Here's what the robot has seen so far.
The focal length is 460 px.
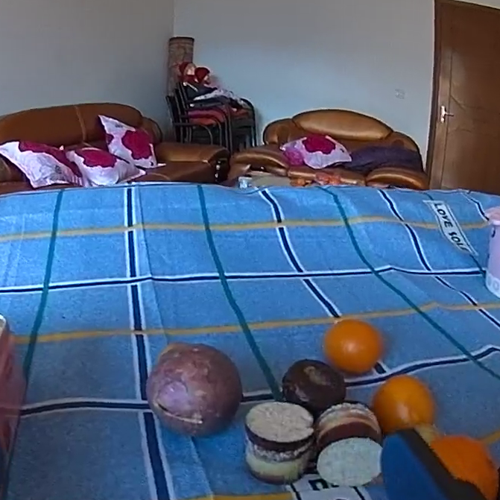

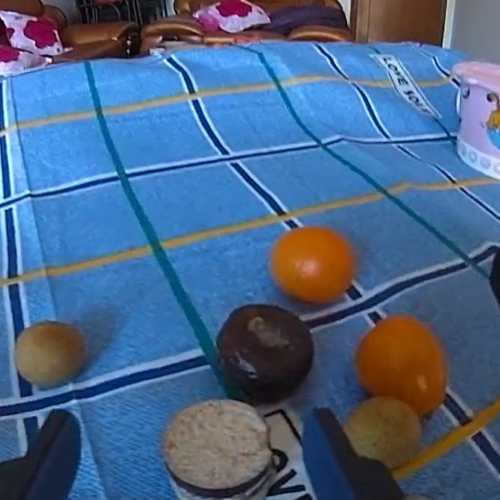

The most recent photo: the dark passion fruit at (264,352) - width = 3.6 centimeters.
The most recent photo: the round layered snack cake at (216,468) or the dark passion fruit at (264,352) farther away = The dark passion fruit.
